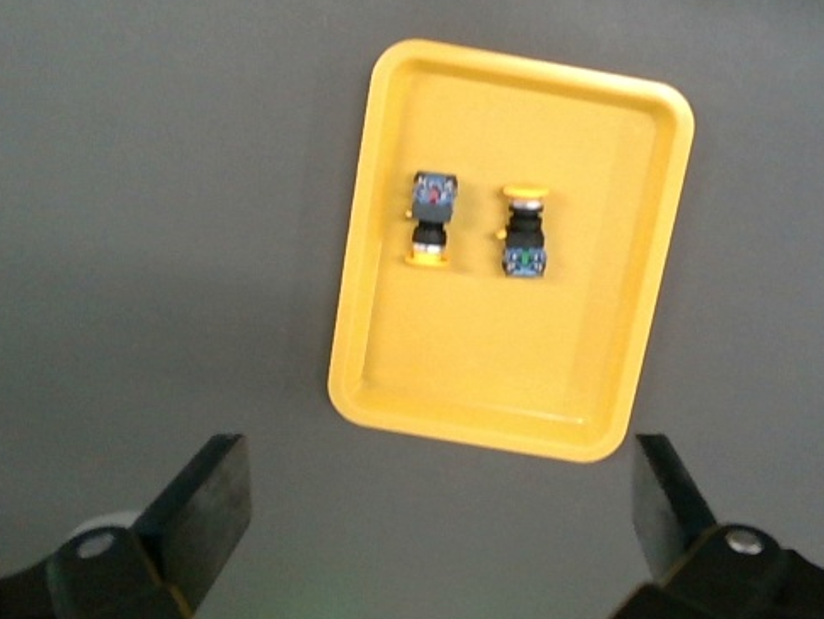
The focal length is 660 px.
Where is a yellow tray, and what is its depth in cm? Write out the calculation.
Location: (472, 355)
Edges: (472, 443), (540, 62)
Span in the image = √((540 − 472)² + (443 − 62)²) = 387 px
Actual span ≈ 33.3 cm
Distance = focal length × actual span ÷ span in the image = 660 × 33.3 ÷ 387 = 56.8 cm
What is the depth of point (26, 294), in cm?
59.4
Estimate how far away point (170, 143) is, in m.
0.570
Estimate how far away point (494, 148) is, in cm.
56.2
